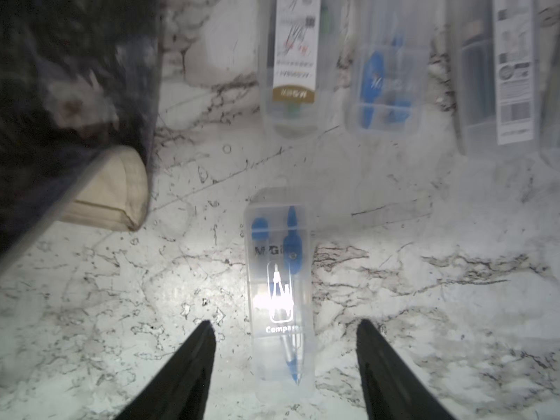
Find the real distance, not the image one, between the point at (126, 167) and the point at (405, 306). Answer in mm.
205 millimetres
Compute the depth of the point at (422, 239) in camera coordinates. Answer in mm.
165 millimetres
Work out whether the point at (405, 306) or the point at (126, 167) is the more distant one.
the point at (405, 306)
How far is the point at (297, 111) away from the point at (130, 85)? Answer in mm.
96 millimetres
